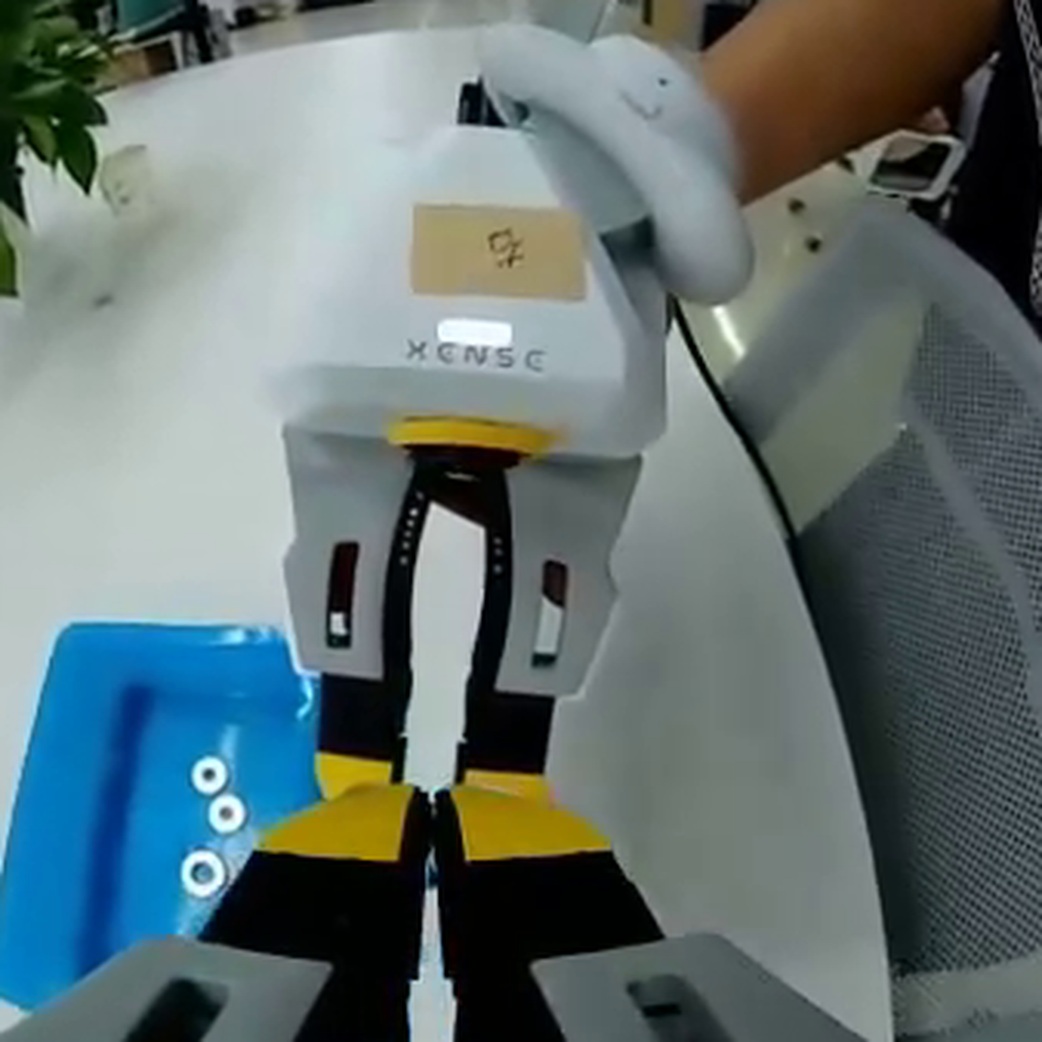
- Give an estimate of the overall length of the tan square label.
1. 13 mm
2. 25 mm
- 2
